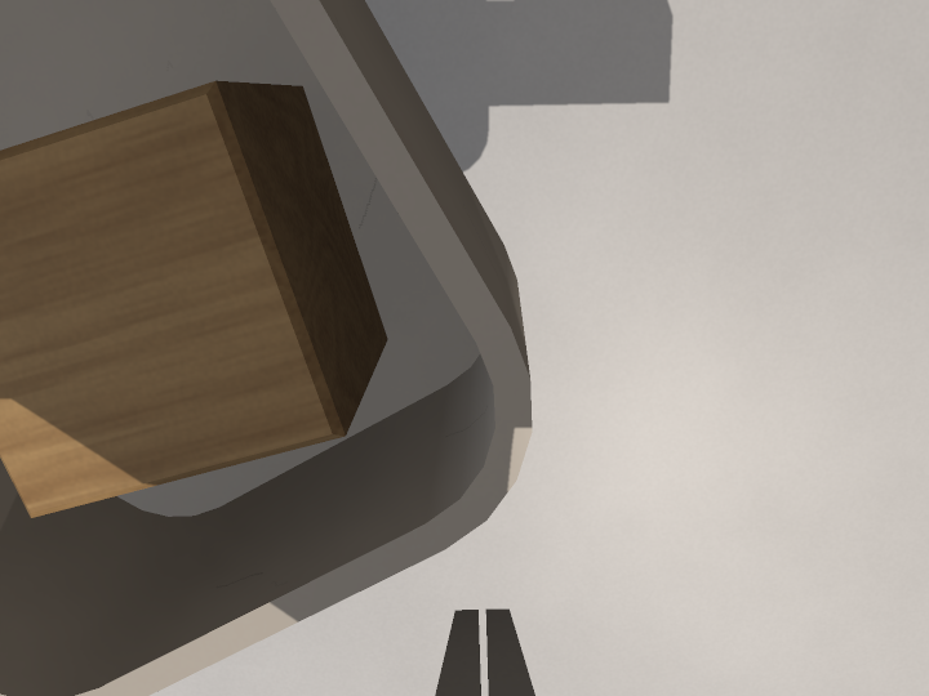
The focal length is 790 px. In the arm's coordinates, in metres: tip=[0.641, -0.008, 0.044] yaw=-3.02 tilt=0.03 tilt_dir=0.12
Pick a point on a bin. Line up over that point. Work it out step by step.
Bin: at (307, 508)
Spot straight below the gripper: (486, 498)
Error right in the picture ≈ -0.028 m
Error up in the picture ≈ 0.013 m
Picture right, in the arm's axes = (cos(yaw), sin(yaw)) = (cos(-3.02), sin(-3.02)) = (-0.993, -0.121)
Picture up, in the arm's axes = (-sin(yaw), cos(yaw)) = (0.121, -0.993)
Move = error right × picture right + error up × picture up = -0.028 × (-0.993, -0.121) + 0.013 × (0.121, -0.993) = (0.029, -0.010) m
Target = tip + move = (0.641, -0.008) + (0.029, -0.010) = (0.670, -0.018) m
Distance to move = √(0.029² + (-0.010)²) = 0.031 m
Lined up already (within 0.02 m)? 0.031 ≥ 0.02, so no
